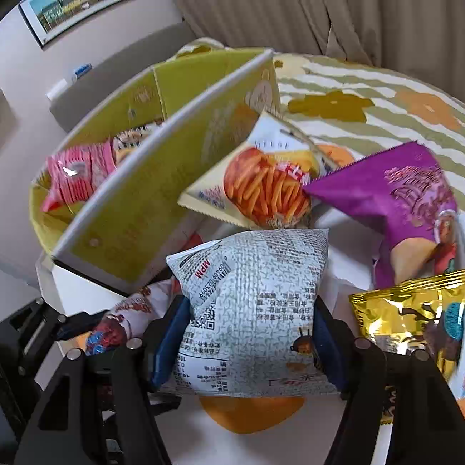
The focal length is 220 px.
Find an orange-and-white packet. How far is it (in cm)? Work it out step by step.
Position in the image: (254, 189)
Endpoints: (228, 155), (297, 224)
Apparent size = sqrt((297 - 228)**2 + (224 - 155)**2) = 98 px
True size ~ 7.6 cm
Distance from the camera = focal length * true size / apparent size = 220 * 7.6 / 98 = 17.1 cm
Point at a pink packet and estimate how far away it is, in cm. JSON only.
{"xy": [397, 191], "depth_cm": 11.2}
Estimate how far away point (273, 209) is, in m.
0.161
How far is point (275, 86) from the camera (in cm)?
21.8
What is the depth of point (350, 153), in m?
0.237
